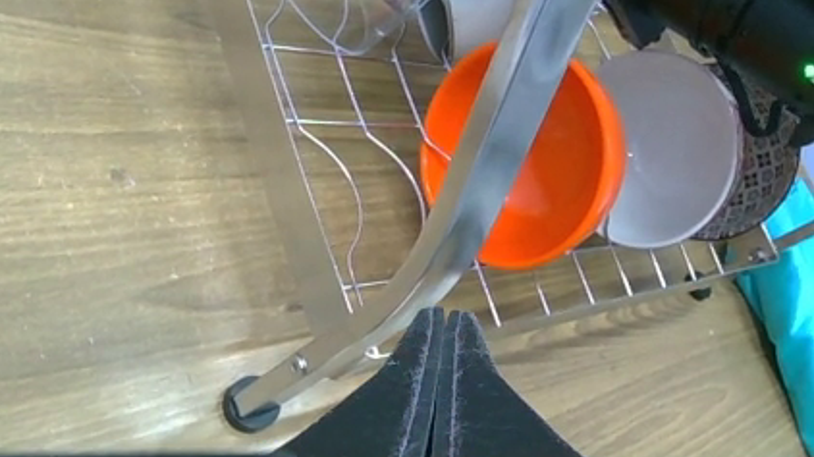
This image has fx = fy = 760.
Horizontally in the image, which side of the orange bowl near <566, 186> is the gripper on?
Left
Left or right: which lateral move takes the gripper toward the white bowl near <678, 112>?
Right
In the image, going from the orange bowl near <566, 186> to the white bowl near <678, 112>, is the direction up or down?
Up
